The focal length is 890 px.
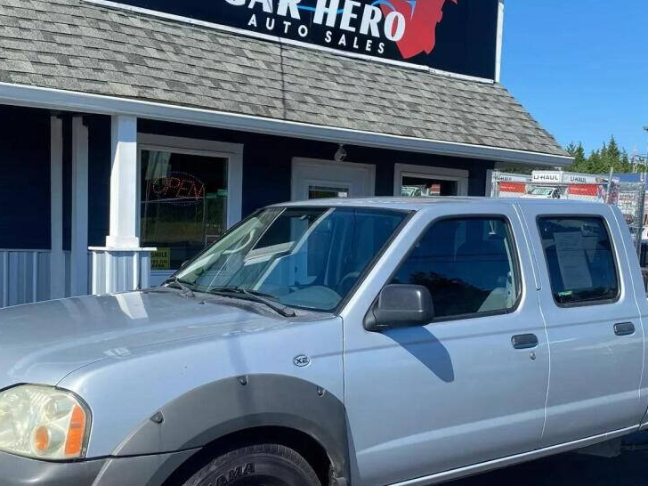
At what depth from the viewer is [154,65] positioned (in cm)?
812

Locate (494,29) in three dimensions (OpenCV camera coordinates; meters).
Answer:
(2.25, -2.81, 11.97)

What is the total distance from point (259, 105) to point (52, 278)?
105 inches

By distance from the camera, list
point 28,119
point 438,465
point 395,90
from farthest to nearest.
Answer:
point 395,90
point 28,119
point 438,465

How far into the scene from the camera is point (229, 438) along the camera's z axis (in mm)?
3586

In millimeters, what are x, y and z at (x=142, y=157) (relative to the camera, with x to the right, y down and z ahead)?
(-1835, -866, 9104)

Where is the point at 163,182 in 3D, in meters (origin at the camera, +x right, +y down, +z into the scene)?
(-1.67, -0.63, 9.31)

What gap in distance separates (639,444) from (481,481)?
1.07 metres

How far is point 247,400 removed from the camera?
3.54 m

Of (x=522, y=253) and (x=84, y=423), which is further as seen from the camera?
(x=522, y=253)

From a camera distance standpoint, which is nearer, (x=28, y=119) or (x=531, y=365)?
(x=531, y=365)

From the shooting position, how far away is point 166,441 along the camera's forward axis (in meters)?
3.34

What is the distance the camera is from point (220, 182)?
972 cm

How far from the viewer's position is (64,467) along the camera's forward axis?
10.5 ft

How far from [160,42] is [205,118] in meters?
1.07

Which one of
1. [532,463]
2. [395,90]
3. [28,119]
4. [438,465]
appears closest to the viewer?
[438,465]

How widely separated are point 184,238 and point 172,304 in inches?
206

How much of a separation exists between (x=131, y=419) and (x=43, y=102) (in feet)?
14.5

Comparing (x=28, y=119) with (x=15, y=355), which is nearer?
(x=15, y=355)

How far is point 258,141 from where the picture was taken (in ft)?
32.6

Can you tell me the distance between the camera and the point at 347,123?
9.17 metres

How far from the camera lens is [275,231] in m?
4.94

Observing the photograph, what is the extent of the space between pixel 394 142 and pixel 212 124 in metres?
2.19
